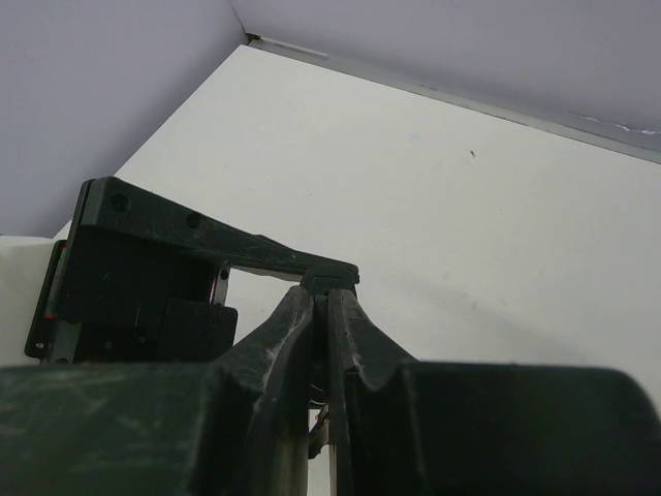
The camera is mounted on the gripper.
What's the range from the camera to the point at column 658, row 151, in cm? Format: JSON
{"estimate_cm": 48}

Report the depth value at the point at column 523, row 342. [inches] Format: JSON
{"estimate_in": 16}

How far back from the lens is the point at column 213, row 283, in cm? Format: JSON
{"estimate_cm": 23}

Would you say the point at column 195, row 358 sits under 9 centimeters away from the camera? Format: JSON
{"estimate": false}

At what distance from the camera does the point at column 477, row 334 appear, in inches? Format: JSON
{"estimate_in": 17}

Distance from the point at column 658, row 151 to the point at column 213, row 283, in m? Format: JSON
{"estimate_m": 0.54}

